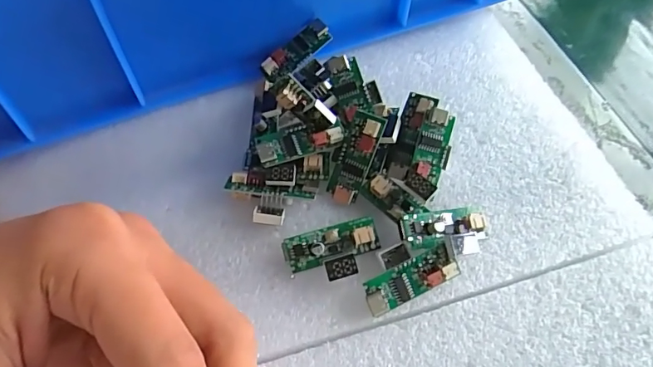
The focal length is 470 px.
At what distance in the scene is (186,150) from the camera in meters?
0.22

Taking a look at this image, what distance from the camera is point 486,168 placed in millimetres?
218

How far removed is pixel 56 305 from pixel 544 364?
0.528 ft

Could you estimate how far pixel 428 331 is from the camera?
17.6cm

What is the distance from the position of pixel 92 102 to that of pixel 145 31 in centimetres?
4.3

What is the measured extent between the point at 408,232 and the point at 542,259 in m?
0.06

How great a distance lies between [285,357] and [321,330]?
16 millimetres

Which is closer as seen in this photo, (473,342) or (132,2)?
(473,342)

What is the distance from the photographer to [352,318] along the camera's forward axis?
0.588 ft

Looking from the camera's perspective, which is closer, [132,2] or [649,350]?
[649,350]

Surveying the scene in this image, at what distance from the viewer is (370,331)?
176 mm

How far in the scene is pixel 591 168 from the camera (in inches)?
8.59

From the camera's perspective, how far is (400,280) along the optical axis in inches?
7.07

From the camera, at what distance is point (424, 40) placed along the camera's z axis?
263mm

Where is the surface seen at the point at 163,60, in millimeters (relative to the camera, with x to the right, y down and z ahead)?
(-79, -60, 228)

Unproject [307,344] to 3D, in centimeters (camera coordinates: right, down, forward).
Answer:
(-0.7, 5.9, 17.2)

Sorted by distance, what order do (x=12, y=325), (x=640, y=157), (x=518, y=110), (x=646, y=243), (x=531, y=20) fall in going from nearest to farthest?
(x=12, y=325) < (x=646, y=243) < (x=518, y=110) < (x=640, y=157) < (x=531, y=20)

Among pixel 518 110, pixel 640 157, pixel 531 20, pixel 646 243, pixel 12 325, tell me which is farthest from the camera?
pixel 531 20

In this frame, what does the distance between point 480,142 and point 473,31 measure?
0.252ft

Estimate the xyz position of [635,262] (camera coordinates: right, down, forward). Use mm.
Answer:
(127, 33, 192)

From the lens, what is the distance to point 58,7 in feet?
0.59

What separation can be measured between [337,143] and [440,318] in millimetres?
83

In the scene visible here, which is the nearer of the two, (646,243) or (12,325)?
(12,325)
